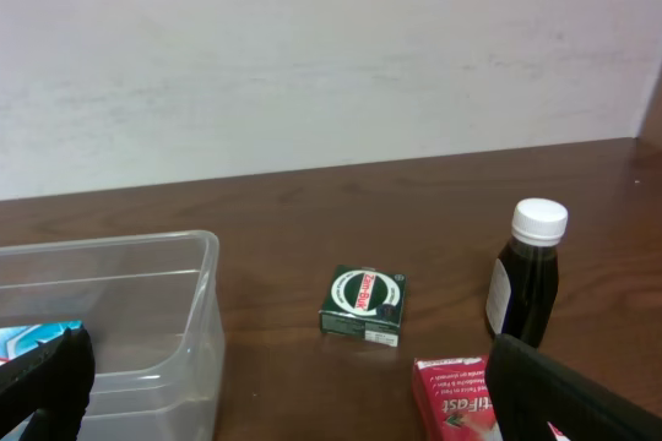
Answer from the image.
[request] If we want the gripper farther from the white cap at x=540, y=222, do we nudge it right or left? Answer in JSON.
[reply] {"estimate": "left"}
[request] Looking at this shot, are the fingertips on the left side of the small green box at x=364, y=299? Answer in JSON.
[reply] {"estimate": true}
[request] Direction in the image for moving the white cap at x=540, y=222 to the small green box at x=364, y=299? Answer up or down. Answer in JSON.
[reply] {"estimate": "down"}
